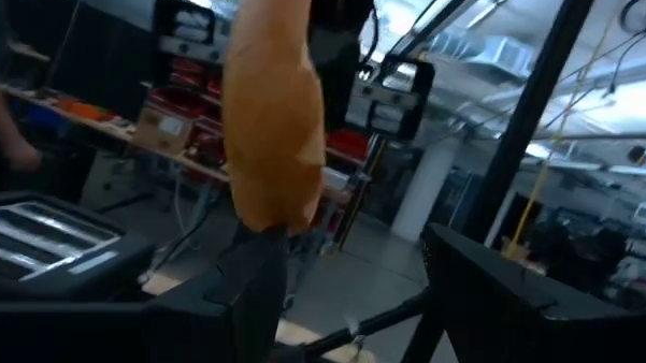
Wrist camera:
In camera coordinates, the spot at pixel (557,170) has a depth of 461.6 centimeters.
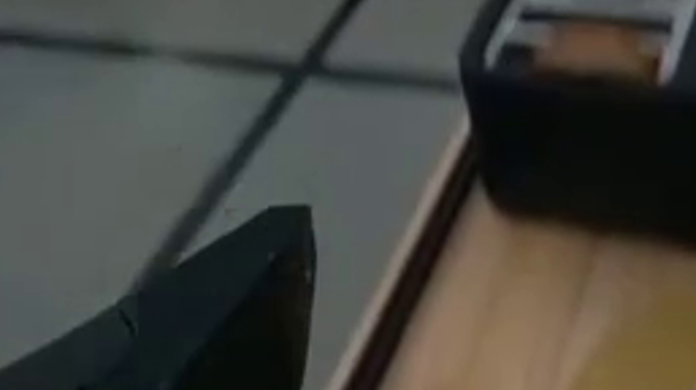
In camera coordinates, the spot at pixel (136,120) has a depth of 253.0 centimeters.
